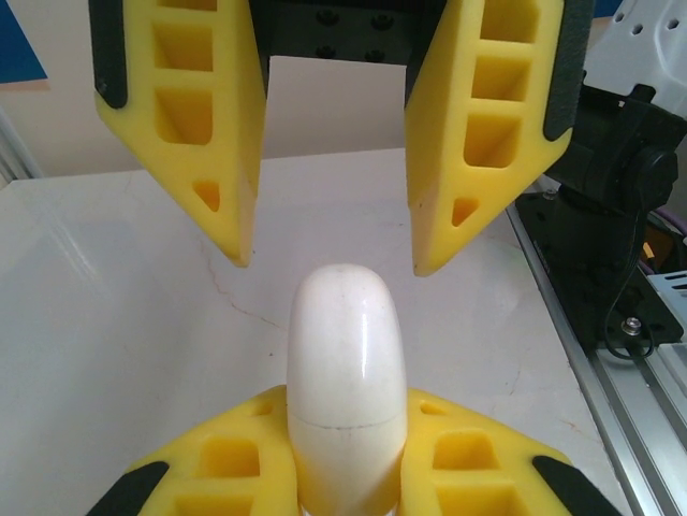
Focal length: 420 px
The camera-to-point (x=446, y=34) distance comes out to 9 cm.
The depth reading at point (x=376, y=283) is 8 cm.
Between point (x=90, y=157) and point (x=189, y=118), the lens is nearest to point (x=189, y=118).
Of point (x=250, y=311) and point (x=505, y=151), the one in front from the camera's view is point (x=505, y=151).
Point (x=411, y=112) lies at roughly 12 cm from the camera.
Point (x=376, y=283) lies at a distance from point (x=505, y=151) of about 4 cm.
